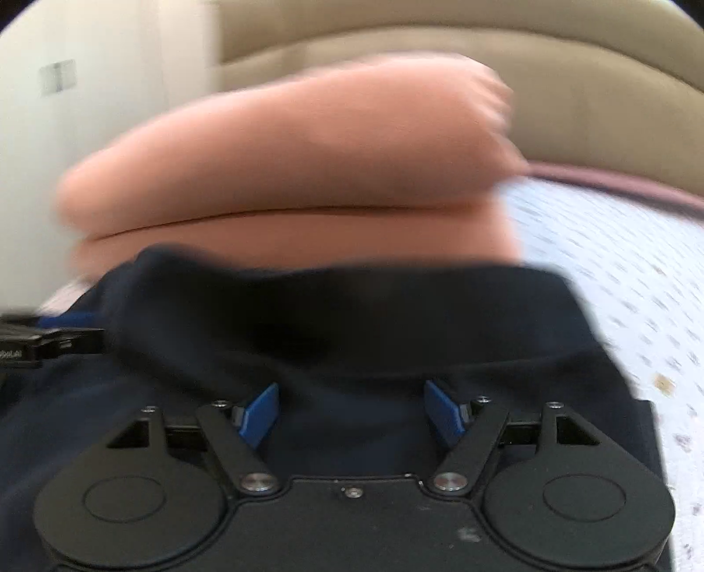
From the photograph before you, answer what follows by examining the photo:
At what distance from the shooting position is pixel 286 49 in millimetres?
641

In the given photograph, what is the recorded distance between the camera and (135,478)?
1.93 inches

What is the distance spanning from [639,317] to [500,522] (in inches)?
9.32

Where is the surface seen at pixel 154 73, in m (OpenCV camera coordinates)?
(-0.864, -0.982, 0.913)

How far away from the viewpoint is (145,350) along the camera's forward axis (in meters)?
0.132

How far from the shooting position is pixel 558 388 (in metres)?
0.126

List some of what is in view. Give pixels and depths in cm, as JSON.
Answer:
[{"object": "floral quilted bedspread", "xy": [616, 273], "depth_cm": 23.0}]

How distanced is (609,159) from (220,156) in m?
0.725

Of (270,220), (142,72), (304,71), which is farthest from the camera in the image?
(142,72)

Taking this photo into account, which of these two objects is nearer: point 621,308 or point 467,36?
point 621,308

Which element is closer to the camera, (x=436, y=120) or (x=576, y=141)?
(x=436, y=120)

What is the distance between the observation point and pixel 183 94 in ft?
3.319

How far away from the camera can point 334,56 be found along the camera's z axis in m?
0.624

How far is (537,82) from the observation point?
0.500 metres

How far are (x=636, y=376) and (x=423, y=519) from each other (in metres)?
0.183

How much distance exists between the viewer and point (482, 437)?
2.78 inches

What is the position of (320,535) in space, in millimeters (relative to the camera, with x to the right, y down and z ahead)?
(-6, 37, 43)

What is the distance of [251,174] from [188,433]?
0.220 m
